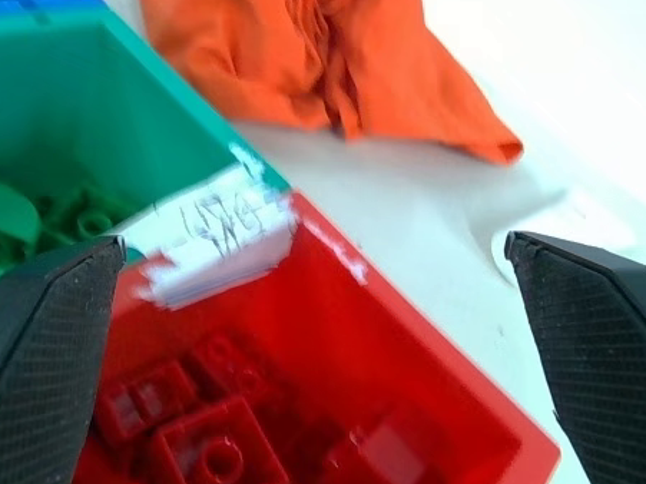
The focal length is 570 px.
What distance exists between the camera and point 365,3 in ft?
1.24

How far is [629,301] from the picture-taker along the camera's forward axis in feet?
0.24

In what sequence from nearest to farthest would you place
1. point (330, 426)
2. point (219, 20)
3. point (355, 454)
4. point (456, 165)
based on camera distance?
point (355, 454), point (330, 426), point (219, 20), point (456, 165)

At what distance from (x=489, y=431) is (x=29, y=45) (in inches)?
7.75

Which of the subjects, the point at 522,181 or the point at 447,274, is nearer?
the point at 447,274

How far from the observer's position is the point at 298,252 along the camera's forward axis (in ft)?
0.60

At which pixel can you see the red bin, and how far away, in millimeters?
(314, 437), 193 millimeters

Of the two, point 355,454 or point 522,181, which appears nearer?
point 355,454

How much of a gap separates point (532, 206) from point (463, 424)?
280 millimetres

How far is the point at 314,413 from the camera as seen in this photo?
0.20 metres

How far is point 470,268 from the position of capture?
335mm

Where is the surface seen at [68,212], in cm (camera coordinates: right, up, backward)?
(-9.8, 1.1, -21.2)

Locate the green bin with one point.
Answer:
(0,222)

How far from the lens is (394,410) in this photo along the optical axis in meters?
0.18

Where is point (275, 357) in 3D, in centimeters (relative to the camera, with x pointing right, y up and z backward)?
(-1.7, -4.1, -20.4)

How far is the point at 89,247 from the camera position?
0.09 meters

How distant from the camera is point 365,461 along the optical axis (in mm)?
159

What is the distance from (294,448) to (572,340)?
0.12 m

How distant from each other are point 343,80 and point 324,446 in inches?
10.04
